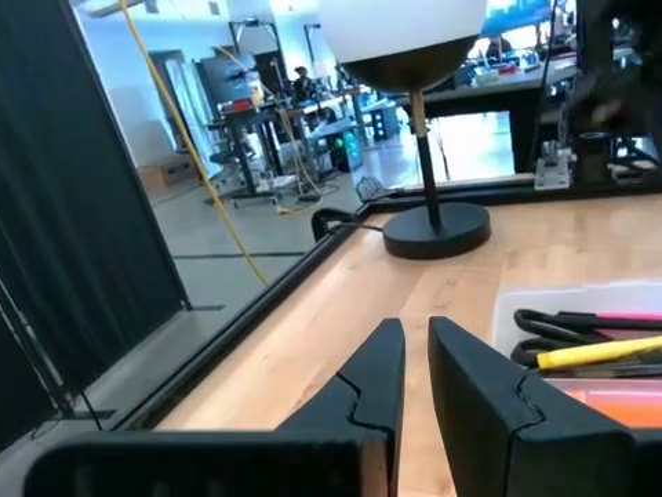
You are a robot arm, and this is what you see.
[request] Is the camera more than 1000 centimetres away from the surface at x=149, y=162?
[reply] no
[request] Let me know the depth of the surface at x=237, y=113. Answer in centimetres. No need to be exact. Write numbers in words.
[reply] four hundred thirty-five centimetres
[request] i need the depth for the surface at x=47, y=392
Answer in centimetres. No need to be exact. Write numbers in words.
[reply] two hundred seven centimetres
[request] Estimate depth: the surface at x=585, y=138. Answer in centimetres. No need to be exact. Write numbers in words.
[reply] sixty-three centimetres
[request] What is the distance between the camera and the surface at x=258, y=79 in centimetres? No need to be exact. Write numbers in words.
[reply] four hundred fifty-one centimetres
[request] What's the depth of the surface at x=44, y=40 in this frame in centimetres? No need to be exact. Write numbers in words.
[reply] two hundred twenty-one centimetres
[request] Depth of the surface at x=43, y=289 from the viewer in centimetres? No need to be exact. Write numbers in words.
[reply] two hundred eleven centimetres
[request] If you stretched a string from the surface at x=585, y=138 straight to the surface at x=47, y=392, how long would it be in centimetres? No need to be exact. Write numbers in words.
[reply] two hundred thirty-two centimetres
